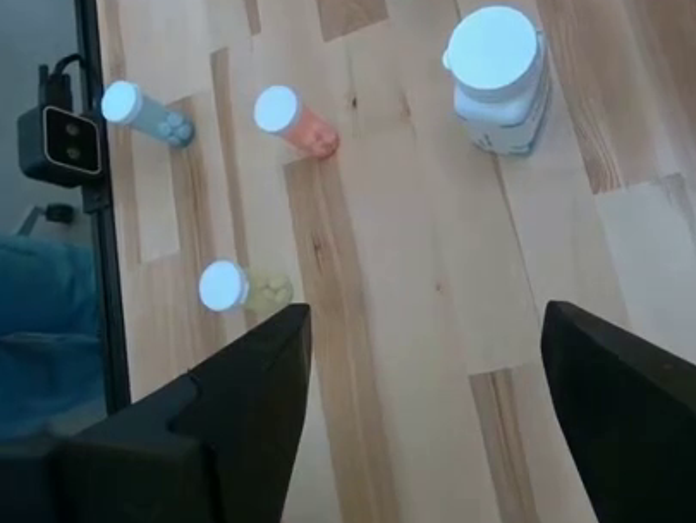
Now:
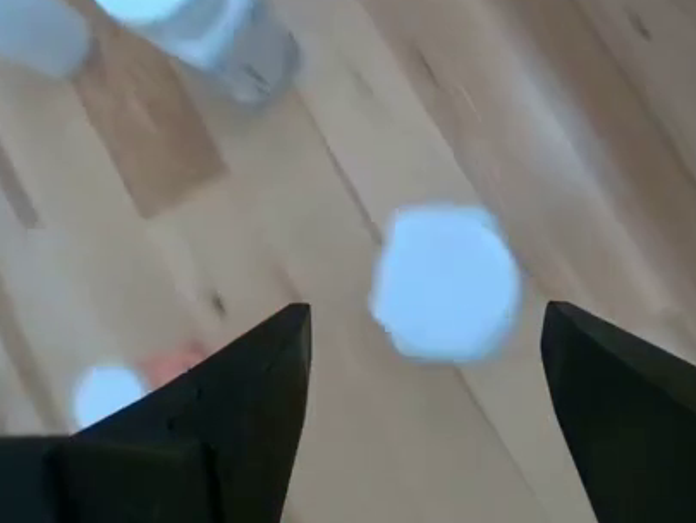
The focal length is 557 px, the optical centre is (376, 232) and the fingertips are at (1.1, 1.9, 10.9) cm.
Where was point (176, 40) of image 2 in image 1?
out of view
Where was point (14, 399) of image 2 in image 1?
[211, 138]
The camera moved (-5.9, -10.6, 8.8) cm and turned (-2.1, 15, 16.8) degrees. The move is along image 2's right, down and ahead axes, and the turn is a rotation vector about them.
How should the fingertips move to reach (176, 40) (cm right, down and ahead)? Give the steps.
In image 1: out of view, so can't triangulate
Depth by eye ≈ 18.1 cm
Right of the camera = (x - centre x) × depth / focal length = (176 - 376) × 18.1 / 557 = -6.5 cm
Down from the camera = (y - centre y) × depth / focal length = (40 - 232) × 18.1 / 557 = -6.2 cm
From the fingertips = (right, down, depth) - fingertips = (-6.5, -6.2, 18.1) - (1.1, 1.9, 10.9) = (-7.6, -8.1, 7.2) cm
Between the fingers? no
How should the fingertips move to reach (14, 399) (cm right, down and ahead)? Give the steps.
In image 1: (211, 138)
Lens distortion: small
Without the rotation = (211, 138) rotated by (2.1, -15, -16.8) degrees = (8, 186)
Parallax in y = 186 - 399 = -213 px
Pixels from centre = 186 - 232 = -46 px
Depth = (focal length × move down - pixels from centre × move ahead) / parallax = (557 × (-10.6) - (-46) × 8.8) / (-213) = (-5904.2 - (-404.8)) / (-213) = -5499.4 / (-213) = 25.8 cm
Right of the camera ≈ -17.0 cm
Down from the camera ≈ 7.8 cm
From the fingertips = (right, down, depth) - fingertips = (-17.0, 7.8, 25.8) - (1.1, 1.9, 10.9) = (-18.1, 5.9, 14.9) cm
Between the fingers? no
